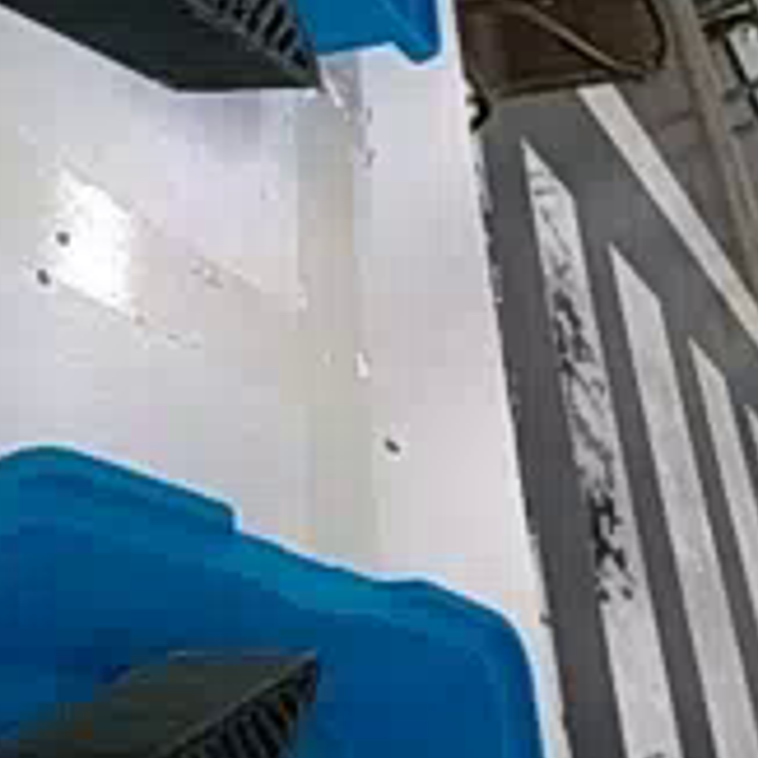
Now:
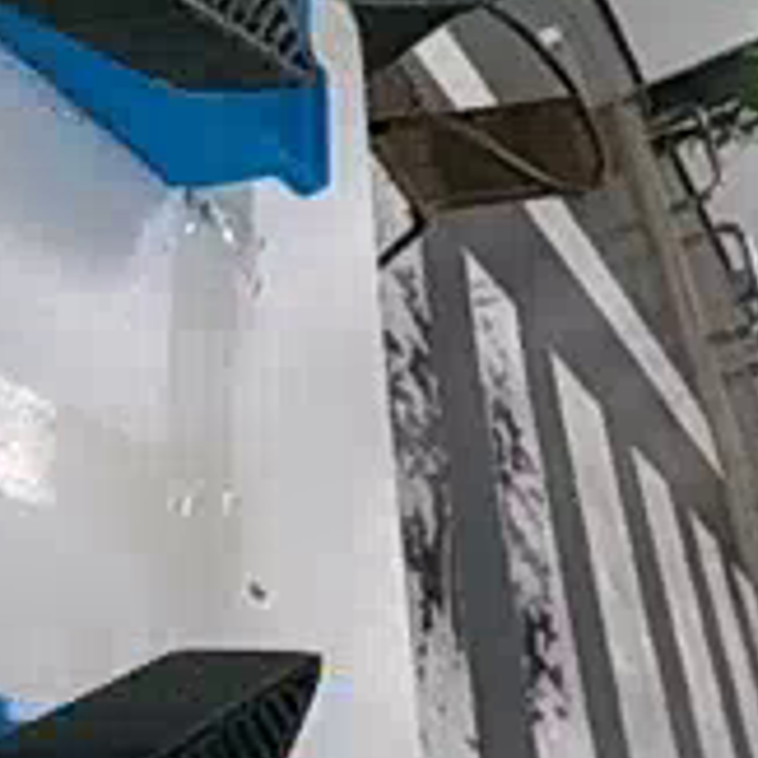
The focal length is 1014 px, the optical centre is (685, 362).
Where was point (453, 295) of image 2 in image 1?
[512, 185]
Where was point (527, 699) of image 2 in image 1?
[594, 579]
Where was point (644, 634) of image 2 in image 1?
[703, 522]
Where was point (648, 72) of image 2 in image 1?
out of view
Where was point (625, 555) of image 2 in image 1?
[683, 444]
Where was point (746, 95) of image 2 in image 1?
out of view
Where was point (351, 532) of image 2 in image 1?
[466, 397]
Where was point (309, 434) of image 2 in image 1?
[424, 302]
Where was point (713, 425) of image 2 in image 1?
out of view
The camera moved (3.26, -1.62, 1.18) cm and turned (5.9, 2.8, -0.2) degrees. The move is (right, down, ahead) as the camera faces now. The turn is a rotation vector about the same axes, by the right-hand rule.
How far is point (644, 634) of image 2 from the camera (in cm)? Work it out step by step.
Same point in image 1: (703, 522)
Lens distortion: small
Corrected for the turn = (703, 522) rotated by (-5.9, -2.8, 0.2) degrees = (652, 631)
Shift in x = 652 - 644 = 8 px, too small to triangulate
Estimated depth ≈ 385.5 cm
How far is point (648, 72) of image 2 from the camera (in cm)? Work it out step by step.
Same point in image 1: out of view, so can't triangulate
Estimated depth ≈ 763.2 cm
